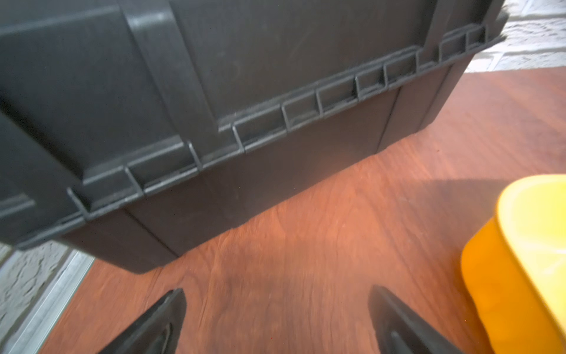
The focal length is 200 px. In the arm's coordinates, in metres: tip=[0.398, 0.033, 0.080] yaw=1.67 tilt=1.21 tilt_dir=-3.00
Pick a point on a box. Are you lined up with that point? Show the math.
Box: pixel (505, 291)
Spot straight below the gripper: (290, 321)
Error right in the picture: about 0.119 m
Error up in the picture: about 0.002 m
Picture right, in the arm's axes = (cos(yaw), sin(yaw)) = (cos(1.67), sin(1.67)) = (-0.099, 0.995)
Picture up, in the arm's axes = (-sin(yaw), cos(yaw)) = (-0.995, -0.099)
Move = error right * picture right + error up * picture up = 0.119 * (-0.099, 0.995) + 0.002 * (-0.995, -0.099) = (-0.014, 0.118) m
Target = tip + move = (0.398, 0.033) + (-0.014, 0.118) = (0.384, 0.151) m
Length of the move = sqrt((-0.014)^2 + 0.118^2) = 0.119 m
Lined up (within 0.02 m)? 0.119 >= 0.02, so no
